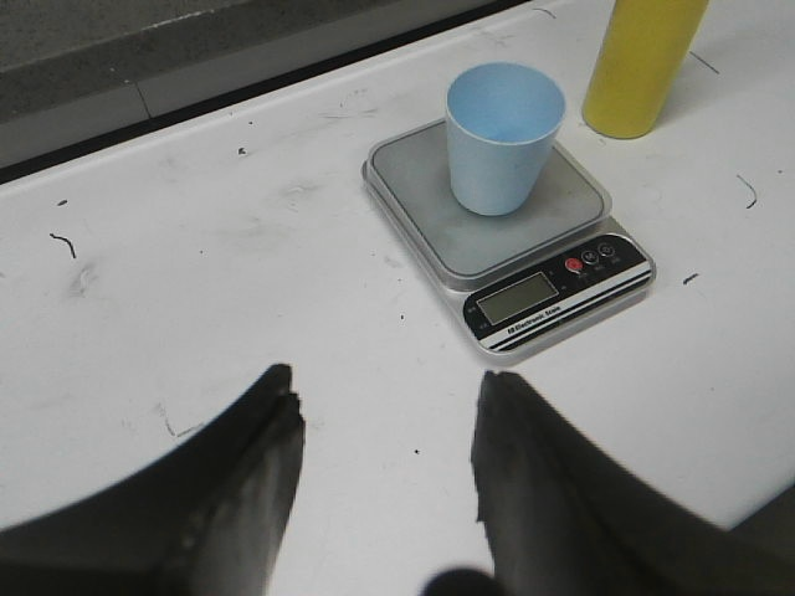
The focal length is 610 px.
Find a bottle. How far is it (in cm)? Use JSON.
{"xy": [650, 34], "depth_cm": 44.9}
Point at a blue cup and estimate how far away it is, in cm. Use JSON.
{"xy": [506, 108], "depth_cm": 42.4}
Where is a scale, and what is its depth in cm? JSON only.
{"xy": [528, 276], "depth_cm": 42.5}
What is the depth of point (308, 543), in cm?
34.8
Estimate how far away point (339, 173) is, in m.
0.514
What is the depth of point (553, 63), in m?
0.595
